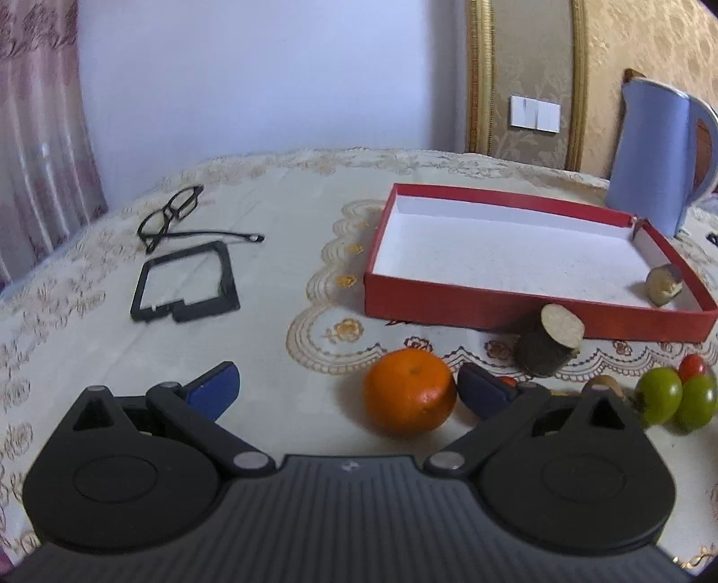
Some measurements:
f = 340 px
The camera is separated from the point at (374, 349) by 19.6 centimetres.
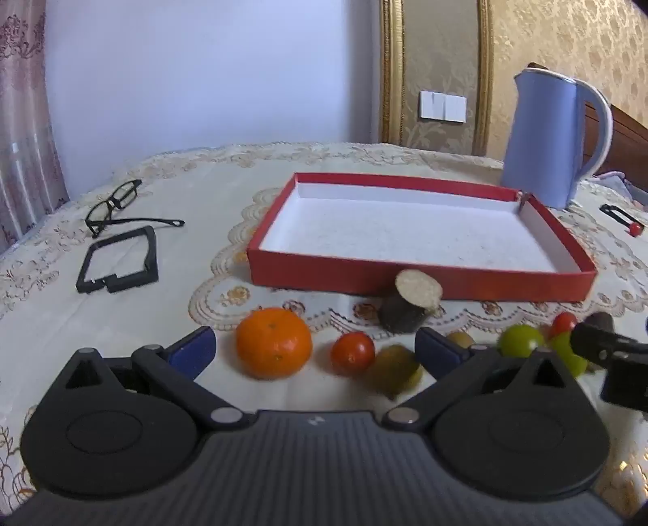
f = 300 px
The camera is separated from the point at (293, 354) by 15.4 centimetres.
